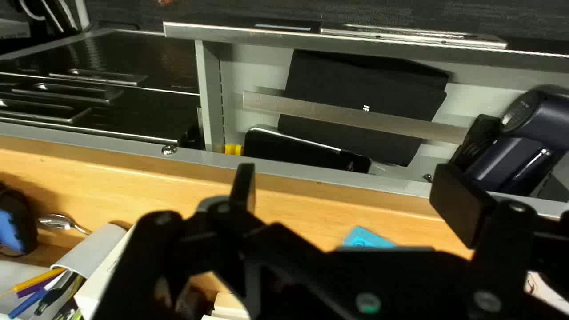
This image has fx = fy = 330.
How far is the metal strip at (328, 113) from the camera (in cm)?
44.5
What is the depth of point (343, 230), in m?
0.410
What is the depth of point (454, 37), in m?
0.425
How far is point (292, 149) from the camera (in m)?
0.505
